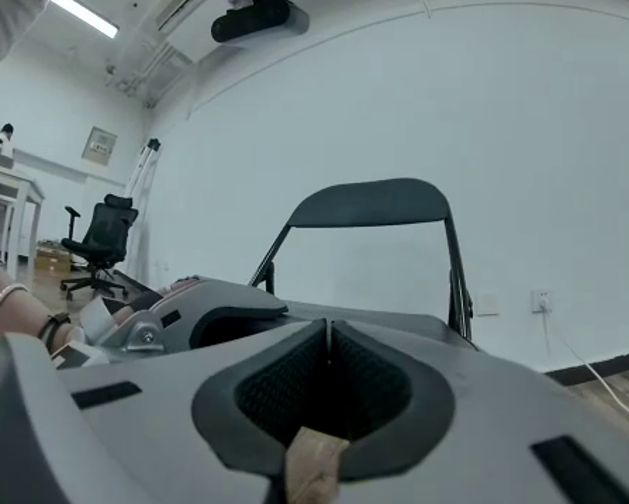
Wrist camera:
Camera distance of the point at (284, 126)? 117.7 centimeters
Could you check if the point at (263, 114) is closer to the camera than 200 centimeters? Yep
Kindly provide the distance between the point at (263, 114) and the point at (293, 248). 98.5 centimeters
